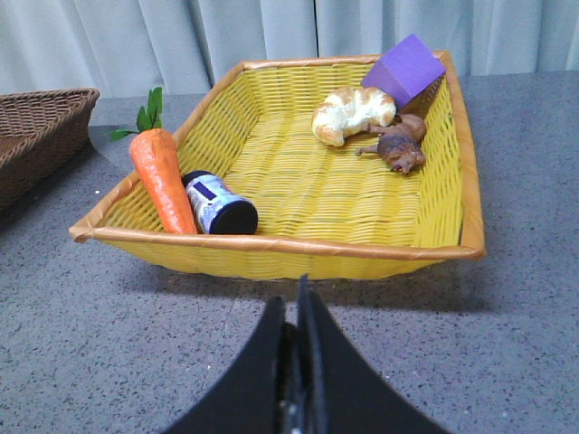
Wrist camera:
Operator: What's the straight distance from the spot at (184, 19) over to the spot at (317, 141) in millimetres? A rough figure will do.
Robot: 353mm
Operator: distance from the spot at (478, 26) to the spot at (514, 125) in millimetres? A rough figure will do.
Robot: 207mm
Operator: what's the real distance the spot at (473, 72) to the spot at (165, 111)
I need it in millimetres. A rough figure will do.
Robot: 496mm
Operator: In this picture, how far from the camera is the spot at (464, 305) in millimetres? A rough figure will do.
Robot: 317mm
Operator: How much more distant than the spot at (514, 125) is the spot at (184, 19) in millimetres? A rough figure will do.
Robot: 180mm
